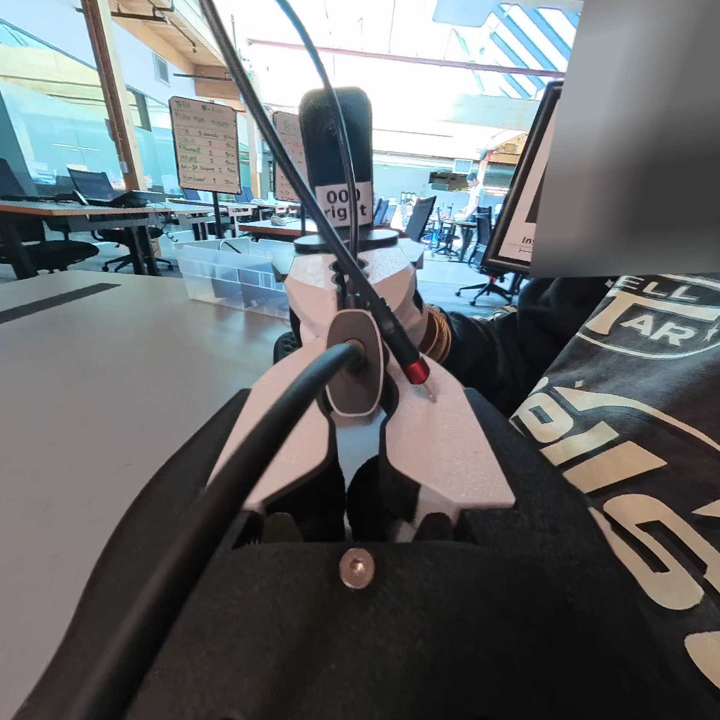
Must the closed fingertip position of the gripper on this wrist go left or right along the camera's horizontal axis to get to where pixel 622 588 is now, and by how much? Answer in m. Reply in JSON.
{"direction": "right", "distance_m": 0.044}

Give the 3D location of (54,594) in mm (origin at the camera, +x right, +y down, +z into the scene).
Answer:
(-152, 117, 151)

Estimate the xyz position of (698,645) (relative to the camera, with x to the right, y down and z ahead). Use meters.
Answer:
(0.145, 0.122, 0.130)

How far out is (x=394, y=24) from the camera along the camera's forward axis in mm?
4139

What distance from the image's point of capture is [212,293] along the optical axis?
21.93 inches

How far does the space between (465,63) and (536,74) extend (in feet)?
3.760

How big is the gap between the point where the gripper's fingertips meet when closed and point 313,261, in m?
0.060

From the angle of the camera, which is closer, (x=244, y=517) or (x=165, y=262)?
(x=244, y=517)

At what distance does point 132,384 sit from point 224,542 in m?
0.338

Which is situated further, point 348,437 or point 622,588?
point 348,437

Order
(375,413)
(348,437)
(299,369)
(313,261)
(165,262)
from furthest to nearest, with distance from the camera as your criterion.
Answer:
(165,262), (375,413), (348,437), (313,261), (299,369)

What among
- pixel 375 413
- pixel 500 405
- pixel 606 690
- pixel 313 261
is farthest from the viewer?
pixel 500 405

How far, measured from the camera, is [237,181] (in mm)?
1356

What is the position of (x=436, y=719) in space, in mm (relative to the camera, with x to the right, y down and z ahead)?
(9, 43, 36)

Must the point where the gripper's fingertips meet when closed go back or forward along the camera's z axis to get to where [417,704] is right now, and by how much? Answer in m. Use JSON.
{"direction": "back", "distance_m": 0.107}

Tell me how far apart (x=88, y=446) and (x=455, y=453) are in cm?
29.2

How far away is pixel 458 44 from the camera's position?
4485 mm

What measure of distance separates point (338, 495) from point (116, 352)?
348 millimetres

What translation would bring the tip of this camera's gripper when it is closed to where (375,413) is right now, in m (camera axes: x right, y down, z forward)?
(0.017, 0.064, 0.168)

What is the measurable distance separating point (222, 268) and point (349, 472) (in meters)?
0.440

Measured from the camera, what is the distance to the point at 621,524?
0.168m

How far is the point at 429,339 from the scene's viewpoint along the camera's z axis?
31.9cm

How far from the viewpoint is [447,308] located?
10.642 feet

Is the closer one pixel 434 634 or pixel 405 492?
pixel 434 634

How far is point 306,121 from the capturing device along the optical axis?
177mm

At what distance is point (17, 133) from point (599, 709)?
20.523 feet

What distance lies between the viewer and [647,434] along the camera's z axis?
177mm
